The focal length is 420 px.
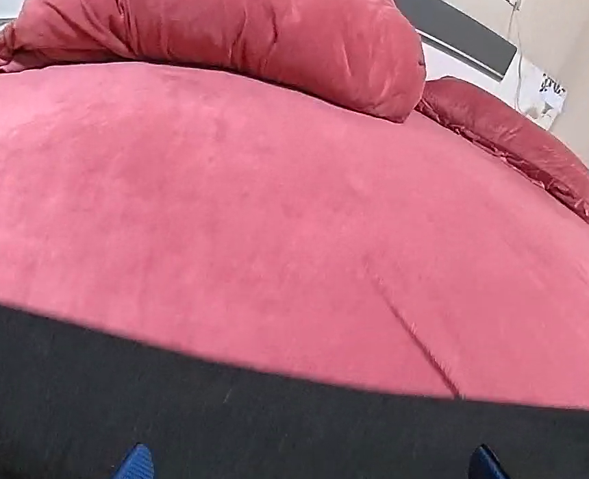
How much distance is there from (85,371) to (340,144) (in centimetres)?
51.0

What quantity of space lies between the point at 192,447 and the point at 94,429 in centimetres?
3.9

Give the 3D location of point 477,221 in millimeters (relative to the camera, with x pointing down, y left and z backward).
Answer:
(-33, -256, -557)

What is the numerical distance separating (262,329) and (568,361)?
12.54 inches

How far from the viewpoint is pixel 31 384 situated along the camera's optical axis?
138 mm

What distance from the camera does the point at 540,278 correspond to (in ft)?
1.60

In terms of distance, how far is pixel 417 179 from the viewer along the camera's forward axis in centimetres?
60.0

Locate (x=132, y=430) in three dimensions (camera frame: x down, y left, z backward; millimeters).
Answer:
(70, 63, -140)

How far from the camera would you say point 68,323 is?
0.17 metres

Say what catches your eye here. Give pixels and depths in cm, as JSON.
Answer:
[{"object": "black garment", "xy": [244, 450], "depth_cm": 14.6}, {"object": "bed", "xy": [244, 230], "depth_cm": 33.5}]

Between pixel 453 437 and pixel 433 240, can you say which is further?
pixel 433 240

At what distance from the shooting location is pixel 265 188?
1.325ft

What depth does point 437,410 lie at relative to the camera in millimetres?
197

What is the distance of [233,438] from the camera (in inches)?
5.89

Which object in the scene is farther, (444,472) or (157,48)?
(157,48)

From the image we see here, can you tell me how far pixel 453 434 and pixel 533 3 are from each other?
234.5 centimetres

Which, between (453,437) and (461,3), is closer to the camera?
(453,437)

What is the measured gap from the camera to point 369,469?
15.3cm
